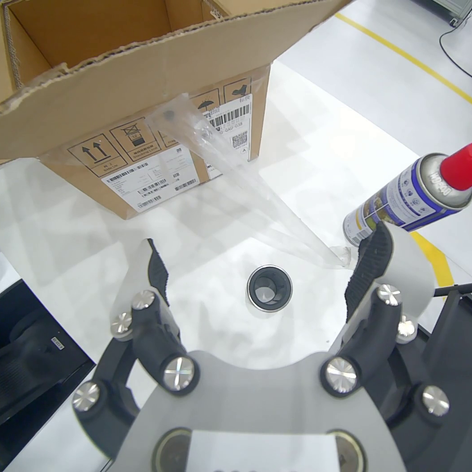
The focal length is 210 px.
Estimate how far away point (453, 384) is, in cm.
46.6
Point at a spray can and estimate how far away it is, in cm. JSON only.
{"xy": [434, 189], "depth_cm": 18.8}
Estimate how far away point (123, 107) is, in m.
0.152
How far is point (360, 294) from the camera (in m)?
0.087
